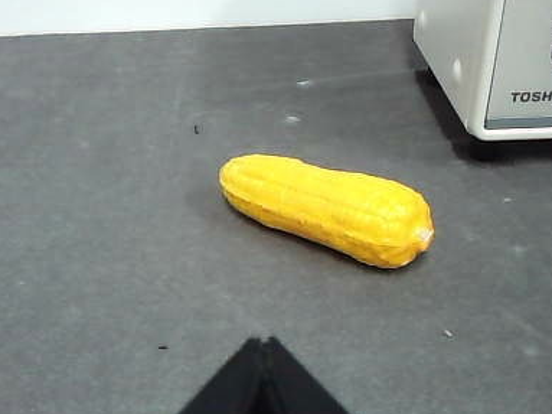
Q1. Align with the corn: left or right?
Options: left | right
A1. right

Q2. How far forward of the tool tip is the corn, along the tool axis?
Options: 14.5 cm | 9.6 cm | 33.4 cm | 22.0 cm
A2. 22.0 cm

